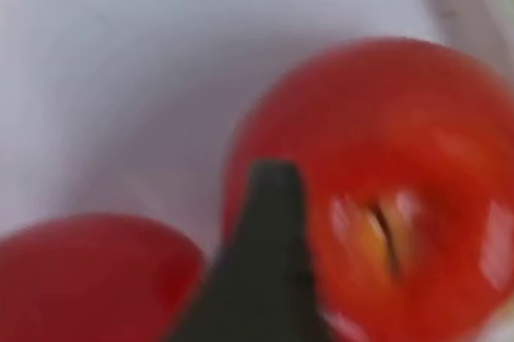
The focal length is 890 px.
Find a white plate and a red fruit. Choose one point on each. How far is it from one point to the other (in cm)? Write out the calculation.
White plate: pixel (93, 50), depth ≈ 27.8 cm
Red fruit: pixel (421, 158), depth ≈ 19.8 cm
Gap across the image ≈ 8.8 cm
Depth gap = 27.8 − 19.8 = 8.0 cm
Distance = √(gap across the image² + depth gap²) = √(8.8² + 8.0²) = 11.9 cm
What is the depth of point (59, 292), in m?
0.208
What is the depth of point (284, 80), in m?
0.214
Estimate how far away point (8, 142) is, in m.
0.282
